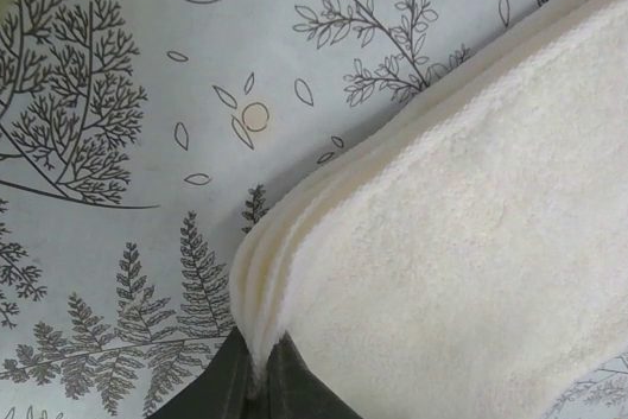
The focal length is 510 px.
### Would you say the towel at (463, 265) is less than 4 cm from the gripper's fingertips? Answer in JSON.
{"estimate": false}

